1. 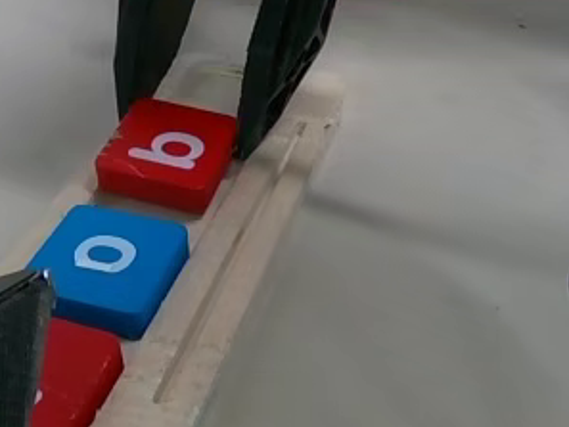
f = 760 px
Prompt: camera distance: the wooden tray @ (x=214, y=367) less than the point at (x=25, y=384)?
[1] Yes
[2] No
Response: [2]

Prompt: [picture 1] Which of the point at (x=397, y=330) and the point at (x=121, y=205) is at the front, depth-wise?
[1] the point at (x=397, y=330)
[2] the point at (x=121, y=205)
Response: [1]

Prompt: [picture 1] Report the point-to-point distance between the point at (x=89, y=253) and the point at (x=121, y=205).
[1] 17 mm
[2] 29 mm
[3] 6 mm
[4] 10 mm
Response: [2]

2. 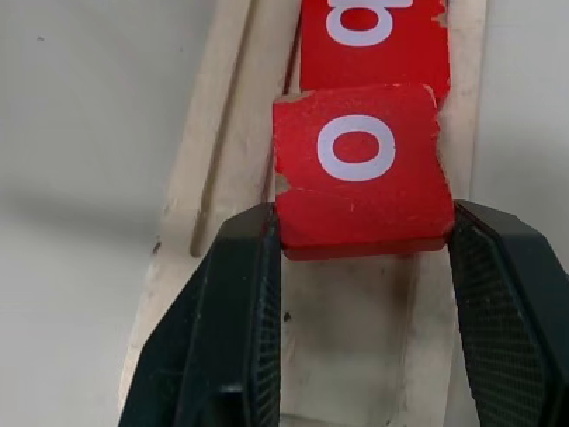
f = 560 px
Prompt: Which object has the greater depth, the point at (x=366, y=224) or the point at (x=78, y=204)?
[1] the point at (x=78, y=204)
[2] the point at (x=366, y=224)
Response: [1]

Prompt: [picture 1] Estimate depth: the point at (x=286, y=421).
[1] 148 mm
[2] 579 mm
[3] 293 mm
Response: [1]

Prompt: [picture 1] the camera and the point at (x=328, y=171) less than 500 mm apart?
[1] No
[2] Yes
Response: [2]

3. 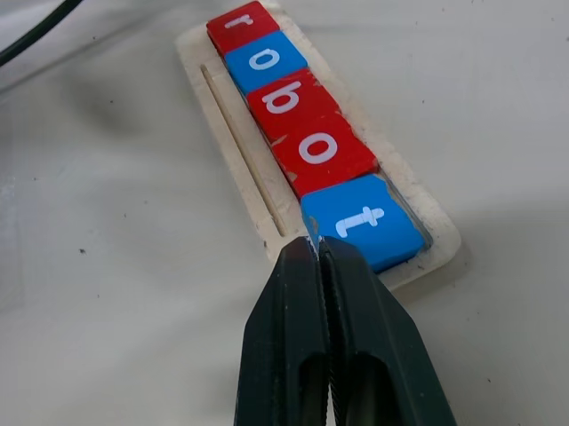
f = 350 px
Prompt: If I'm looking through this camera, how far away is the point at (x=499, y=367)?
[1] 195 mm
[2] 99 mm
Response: [2]

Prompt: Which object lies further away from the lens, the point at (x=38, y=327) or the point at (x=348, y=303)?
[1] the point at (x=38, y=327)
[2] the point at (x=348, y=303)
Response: [1]

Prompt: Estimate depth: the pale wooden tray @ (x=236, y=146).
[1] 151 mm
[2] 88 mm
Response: [1]

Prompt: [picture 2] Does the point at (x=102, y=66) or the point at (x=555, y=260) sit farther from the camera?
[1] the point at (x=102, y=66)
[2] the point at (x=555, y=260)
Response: [1]

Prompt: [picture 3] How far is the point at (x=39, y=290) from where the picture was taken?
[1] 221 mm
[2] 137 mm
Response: [2]

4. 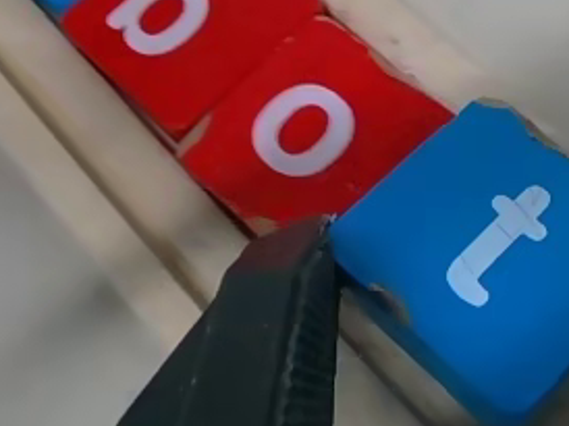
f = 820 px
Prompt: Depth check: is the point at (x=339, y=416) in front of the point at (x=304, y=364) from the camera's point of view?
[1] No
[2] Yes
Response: [1]

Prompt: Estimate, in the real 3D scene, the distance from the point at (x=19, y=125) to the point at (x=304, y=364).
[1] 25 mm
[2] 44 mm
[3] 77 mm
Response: [3]

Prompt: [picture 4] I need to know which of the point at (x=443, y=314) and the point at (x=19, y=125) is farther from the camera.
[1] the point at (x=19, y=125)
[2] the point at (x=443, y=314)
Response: [1]

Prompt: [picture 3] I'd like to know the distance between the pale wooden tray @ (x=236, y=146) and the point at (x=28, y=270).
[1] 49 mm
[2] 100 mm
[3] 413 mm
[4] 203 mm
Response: [2]

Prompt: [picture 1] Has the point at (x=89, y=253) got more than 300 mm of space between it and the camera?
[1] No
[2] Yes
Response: [1]

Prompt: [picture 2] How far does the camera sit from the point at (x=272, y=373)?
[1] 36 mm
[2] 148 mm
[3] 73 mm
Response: [3]

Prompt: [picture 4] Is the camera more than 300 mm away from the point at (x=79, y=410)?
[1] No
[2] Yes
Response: [1]

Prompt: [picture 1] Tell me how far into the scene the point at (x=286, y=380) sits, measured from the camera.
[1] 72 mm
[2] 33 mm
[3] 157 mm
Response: [3]

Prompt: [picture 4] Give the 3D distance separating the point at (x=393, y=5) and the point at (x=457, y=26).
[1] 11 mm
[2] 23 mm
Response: [1]

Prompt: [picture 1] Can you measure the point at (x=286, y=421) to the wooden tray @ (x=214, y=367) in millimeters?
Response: 19 mm.

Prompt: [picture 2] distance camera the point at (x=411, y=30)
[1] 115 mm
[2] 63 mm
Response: [1]

